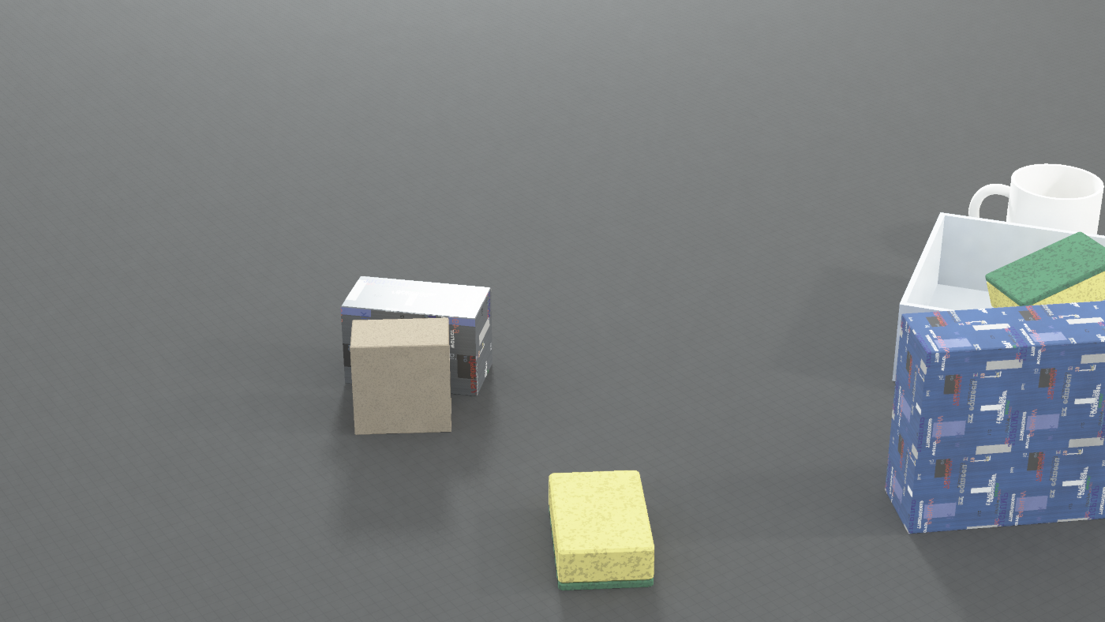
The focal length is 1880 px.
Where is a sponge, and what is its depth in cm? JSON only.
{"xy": [601, 530], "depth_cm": 136.8}
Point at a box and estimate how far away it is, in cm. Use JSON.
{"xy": [401, 376], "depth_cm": 153.0}
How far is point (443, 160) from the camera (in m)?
2.07
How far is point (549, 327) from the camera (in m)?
1.72
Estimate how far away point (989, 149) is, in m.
2.10
